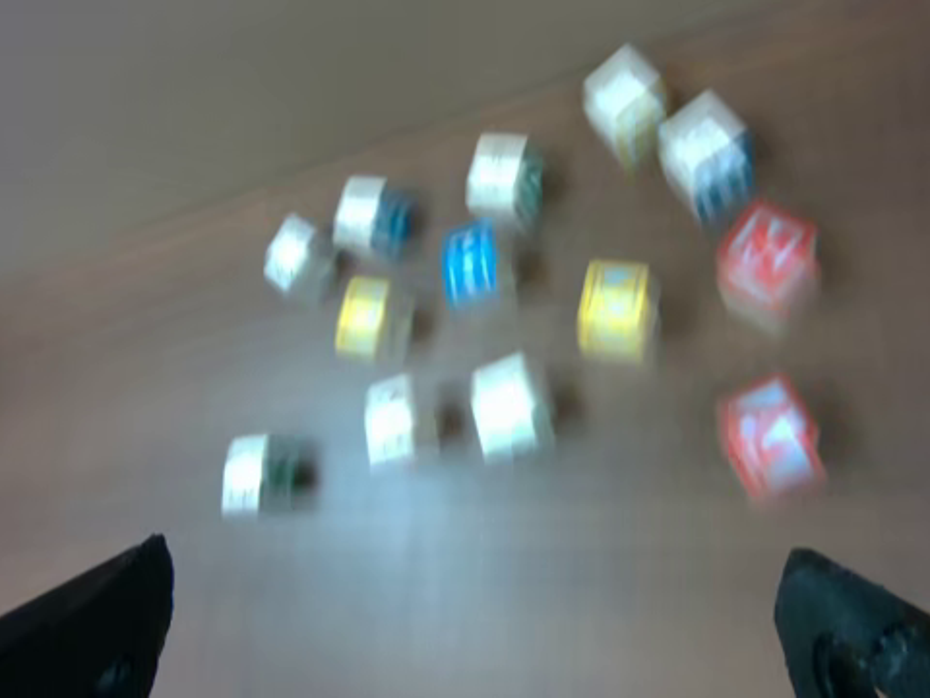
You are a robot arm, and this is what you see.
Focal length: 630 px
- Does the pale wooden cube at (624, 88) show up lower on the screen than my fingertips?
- no
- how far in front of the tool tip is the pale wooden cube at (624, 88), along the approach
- ~27.4 cm
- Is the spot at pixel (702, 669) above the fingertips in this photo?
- no
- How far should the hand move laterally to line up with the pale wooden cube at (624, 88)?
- 7.5 cm to the right
